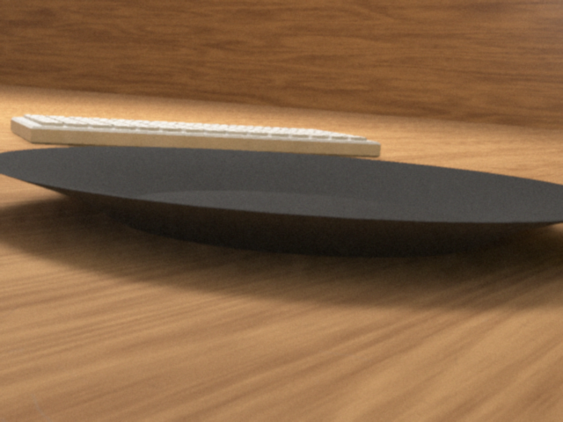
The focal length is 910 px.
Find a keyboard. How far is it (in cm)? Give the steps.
Pixel: (187, 136)
Endpoints: (11, 128), (380, 147)
Size in the image = sqrt((380 - 11)^2 + (147 - 128)^2) = 369 px
Physical size ≈ 32.0 cm
Depth = focal length * physical size / size in the image = 910 * 32.0 / 369 = 78.9 cm
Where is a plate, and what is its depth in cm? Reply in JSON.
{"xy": [293, 194], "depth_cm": 43.3}
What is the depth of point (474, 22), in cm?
267.8
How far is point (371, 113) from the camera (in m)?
2.88
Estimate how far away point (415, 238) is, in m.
0.28
